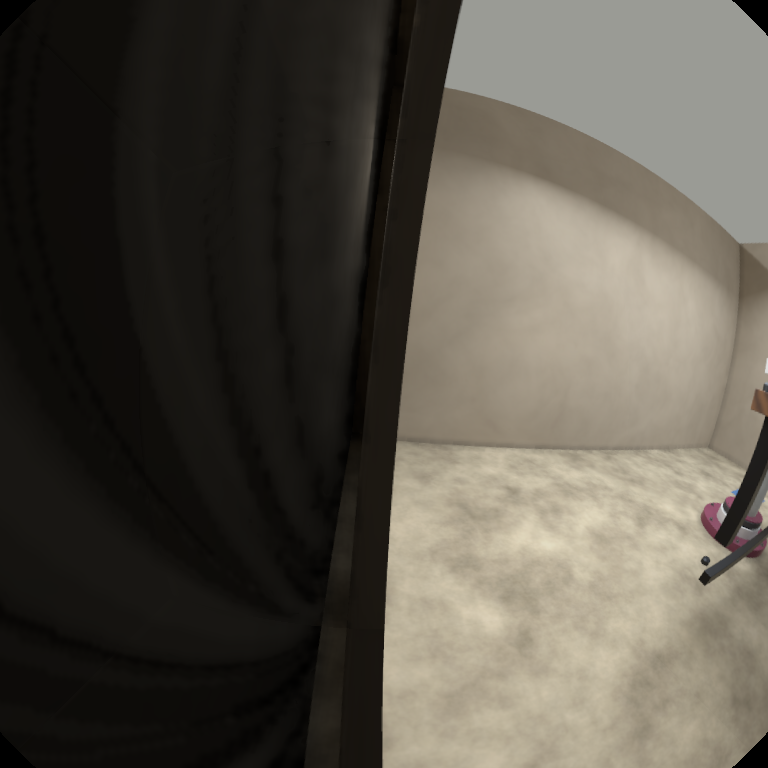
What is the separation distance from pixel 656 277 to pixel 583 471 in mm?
1441

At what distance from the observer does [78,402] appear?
4.1 cm

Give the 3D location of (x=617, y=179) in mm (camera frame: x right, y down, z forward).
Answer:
(1526, -1336, 1321)

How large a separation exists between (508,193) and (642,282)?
3.639 ft

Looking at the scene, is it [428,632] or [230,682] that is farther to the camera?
[428,632]

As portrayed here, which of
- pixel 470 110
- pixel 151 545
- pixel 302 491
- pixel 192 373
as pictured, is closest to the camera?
pixel 151 545

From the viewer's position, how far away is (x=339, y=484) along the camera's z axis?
963 mm

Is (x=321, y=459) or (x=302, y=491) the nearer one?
(x=302, y=491)

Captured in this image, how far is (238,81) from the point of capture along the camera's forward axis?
63 mm

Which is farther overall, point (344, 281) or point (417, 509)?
point (417, 509)

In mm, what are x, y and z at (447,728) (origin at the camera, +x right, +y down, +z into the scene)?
(124, 670, 329)

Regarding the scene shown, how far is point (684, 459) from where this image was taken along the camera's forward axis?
1.627 meters

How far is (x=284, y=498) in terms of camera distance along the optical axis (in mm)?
231

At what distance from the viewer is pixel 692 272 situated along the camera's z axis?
1.466m

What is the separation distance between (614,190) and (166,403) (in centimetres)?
235.6

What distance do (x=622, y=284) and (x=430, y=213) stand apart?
4.256 feet

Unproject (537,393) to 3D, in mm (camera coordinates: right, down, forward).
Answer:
(890, 55, 1662)

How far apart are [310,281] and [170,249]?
7.62 inches

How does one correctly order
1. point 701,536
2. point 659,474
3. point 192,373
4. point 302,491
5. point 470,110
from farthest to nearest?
1. point 659,474
2. point 470,110
3. point 701,536
4. point 302,491
5. point 192,373

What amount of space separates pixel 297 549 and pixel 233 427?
228 millimetres

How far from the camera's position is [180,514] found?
3.21 inches

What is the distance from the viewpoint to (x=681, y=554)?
71.9 centimetres

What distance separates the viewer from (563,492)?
1.261 metres
